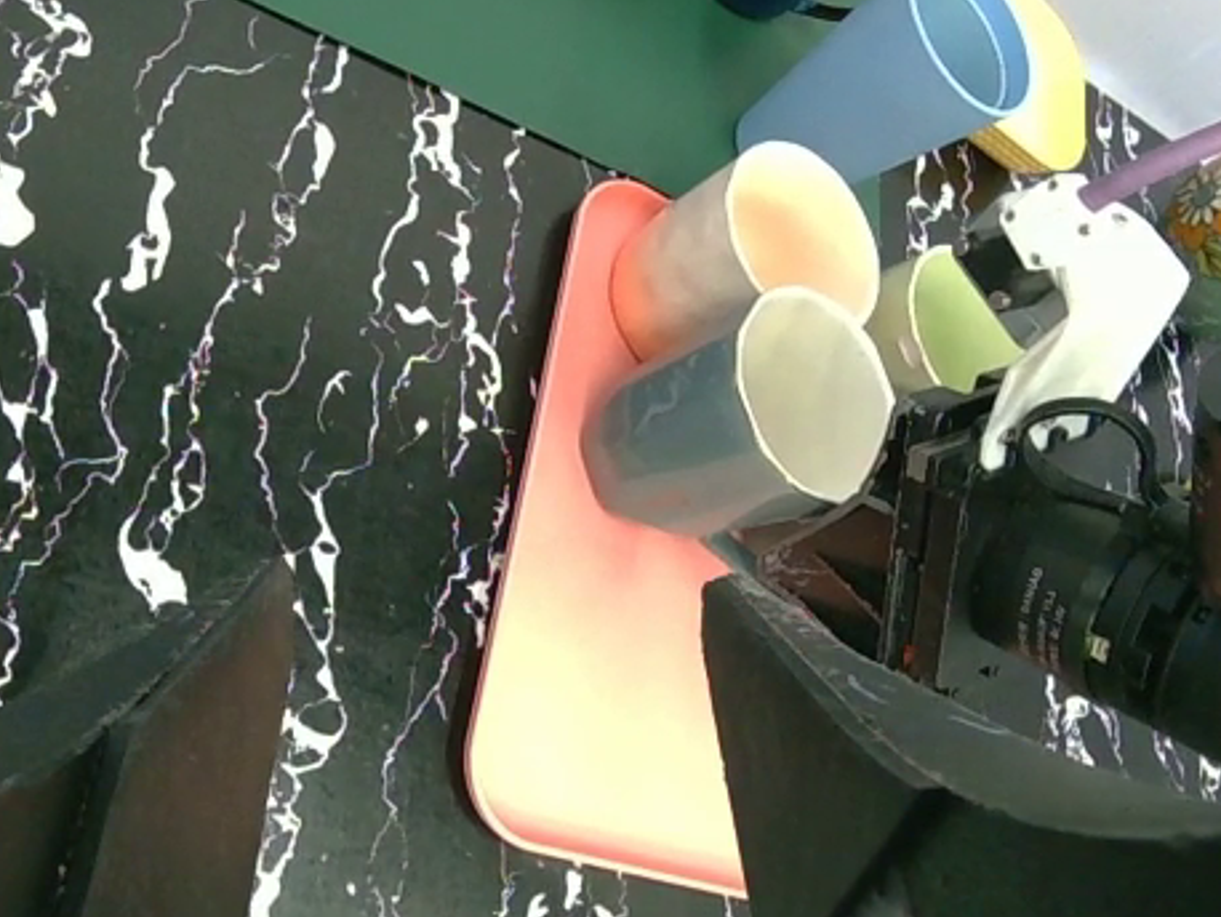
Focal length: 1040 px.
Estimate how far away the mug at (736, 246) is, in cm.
45.5
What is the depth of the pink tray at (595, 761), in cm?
44.0
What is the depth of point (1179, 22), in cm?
76.2
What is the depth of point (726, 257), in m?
0.412
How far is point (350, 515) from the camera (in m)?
0.395
